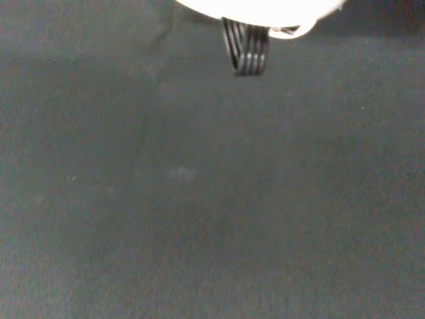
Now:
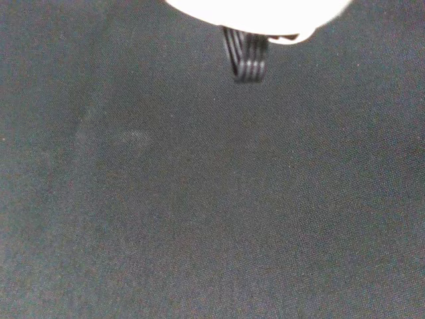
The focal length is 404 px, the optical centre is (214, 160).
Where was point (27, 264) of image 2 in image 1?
[95, 281]
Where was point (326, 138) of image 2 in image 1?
[340, 168]
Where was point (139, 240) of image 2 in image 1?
[188, 258]
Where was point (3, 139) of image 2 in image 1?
[74, 177]
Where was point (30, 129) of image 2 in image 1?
[97, 169]
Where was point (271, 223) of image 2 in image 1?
[298, 240]
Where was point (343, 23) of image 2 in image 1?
[348, 76]
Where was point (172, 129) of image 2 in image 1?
[212, 165]
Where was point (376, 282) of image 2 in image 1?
[389, 286]
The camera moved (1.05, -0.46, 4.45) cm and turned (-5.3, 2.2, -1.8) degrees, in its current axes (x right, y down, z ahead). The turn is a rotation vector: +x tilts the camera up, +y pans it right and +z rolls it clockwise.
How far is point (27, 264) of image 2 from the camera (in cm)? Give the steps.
In image 1: (95, 281)
Lens distortion: small
With the camera's turn undone = (95, 281) rotated by (5.3, -2.2, 1.8) degrees = (78, 239)
Disparity in x = 78 - 27 = 51 px
Pixels from centre = 78 - 214 = -136 px
Depth = (focal length × move right - pixels from centre × move ahead) / disparity = (404 × 1.05 - (-136) × 4.45) / 51 = (424.2 - (-605.2)) / 51 = 1029.4 / 51 = 20.2 cm
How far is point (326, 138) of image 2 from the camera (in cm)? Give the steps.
In image 1: (340, 168)
Lens distortion: small
With the camera's turn undone = (340, 168) rotated by (5.3, -2.2, 1.8) degrees = (324, 134)
Disparity in y = 134 - 138 = -4 px, too small to triangulate
Depth ≈ 18.8 cm
